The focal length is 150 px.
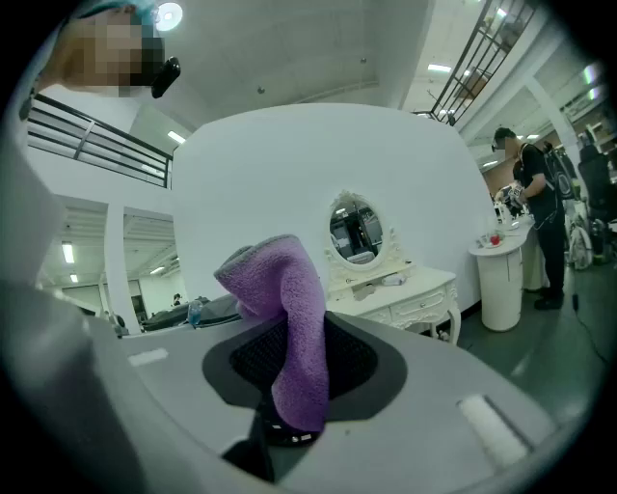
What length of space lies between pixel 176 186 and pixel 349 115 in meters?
2.591

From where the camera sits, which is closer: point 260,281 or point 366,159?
point 260,281

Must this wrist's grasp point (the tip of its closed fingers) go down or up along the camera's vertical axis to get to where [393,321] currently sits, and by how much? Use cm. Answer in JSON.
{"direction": "down", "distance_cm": 45.8}

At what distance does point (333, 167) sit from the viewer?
1.299m

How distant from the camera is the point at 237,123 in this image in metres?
1.575

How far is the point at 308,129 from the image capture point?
137.8 cm

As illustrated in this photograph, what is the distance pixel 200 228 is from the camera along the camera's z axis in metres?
1.569

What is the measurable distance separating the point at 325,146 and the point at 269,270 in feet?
5.229

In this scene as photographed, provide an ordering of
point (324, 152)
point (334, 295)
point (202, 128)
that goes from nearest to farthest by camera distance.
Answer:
point (334, 295) < point (324, 152) < point (202, 128)

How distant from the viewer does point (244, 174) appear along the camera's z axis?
1.487 metres

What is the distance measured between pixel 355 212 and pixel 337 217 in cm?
16.7

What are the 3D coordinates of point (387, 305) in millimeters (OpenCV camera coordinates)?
(483, 389, 796)

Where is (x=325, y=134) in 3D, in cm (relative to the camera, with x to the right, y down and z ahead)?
(17.6, -114.2, 133.9)

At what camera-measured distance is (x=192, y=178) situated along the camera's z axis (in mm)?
1656

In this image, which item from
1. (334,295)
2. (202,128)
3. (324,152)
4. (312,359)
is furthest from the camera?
(202,128)

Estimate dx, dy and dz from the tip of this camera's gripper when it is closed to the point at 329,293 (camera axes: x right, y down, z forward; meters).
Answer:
(0.172, 0.363, 1.028)

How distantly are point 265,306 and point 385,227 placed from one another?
4.293 ft

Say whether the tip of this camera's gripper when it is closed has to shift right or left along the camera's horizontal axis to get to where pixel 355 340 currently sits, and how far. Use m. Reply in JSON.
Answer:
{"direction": "right", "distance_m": 0.033}

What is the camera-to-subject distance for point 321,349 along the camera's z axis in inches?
3.65

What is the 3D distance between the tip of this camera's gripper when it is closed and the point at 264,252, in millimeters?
52

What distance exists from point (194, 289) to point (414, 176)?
9.258 ft

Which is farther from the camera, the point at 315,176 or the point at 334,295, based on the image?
the point at 315,176

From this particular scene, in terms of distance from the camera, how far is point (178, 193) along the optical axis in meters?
1.692

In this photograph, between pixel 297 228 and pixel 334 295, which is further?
pixel 297 228

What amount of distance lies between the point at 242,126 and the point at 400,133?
6.389 feet

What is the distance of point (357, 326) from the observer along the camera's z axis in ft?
0.269

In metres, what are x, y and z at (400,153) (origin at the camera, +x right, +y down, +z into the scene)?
(0.927, -0.893, 1.199)
